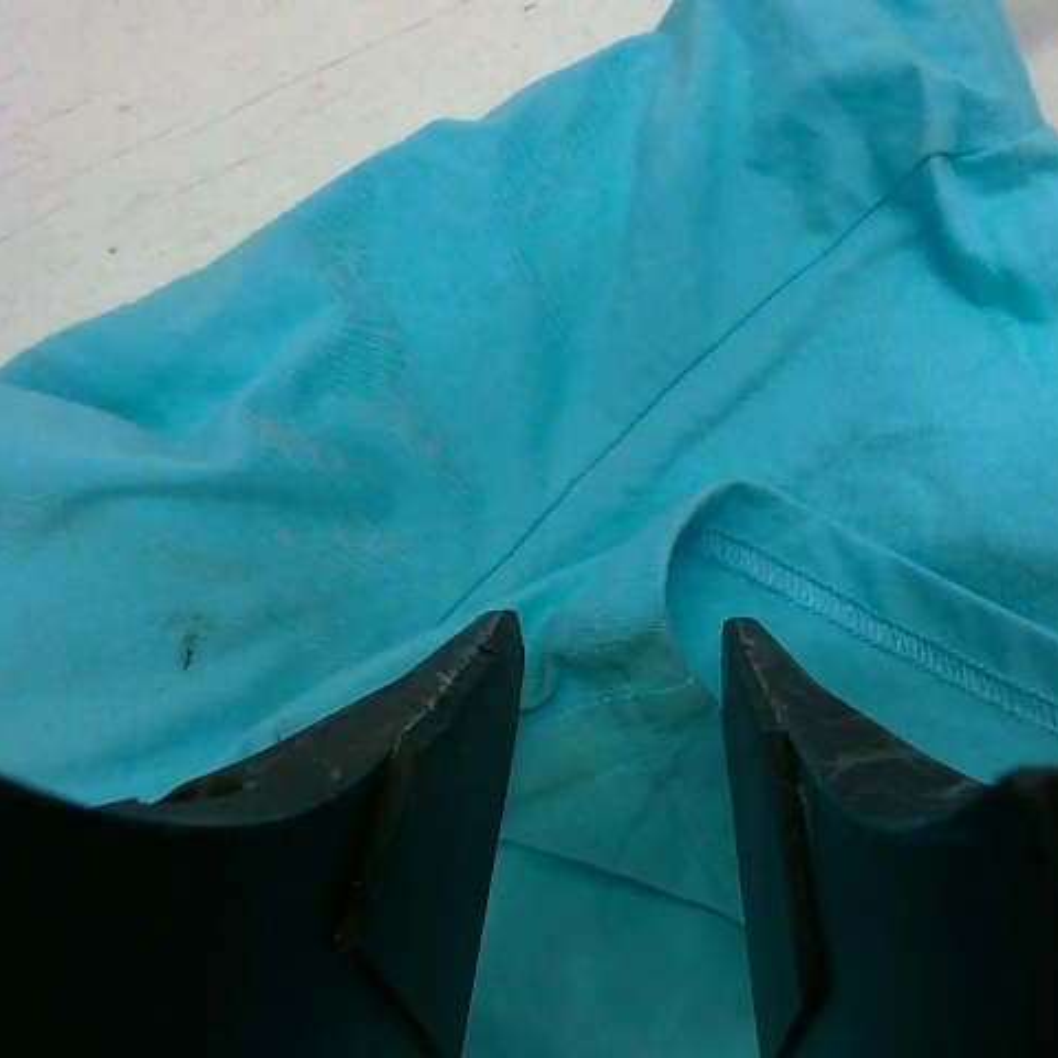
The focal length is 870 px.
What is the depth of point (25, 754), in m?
0.157
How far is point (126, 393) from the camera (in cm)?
17.3
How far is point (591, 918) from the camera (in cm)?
15.9
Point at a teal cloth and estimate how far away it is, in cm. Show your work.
Location: (765, 325)
Edges: (386, 153), (733, 849)
Size in the image = √((733 − 386)² + (849 − 153)²) = 778 px
Real size ≈ 16.3 cm
Depth = focal length × real size ÷ size in the image = 870 × 16.3 ÷ 778 = 18.2 cm
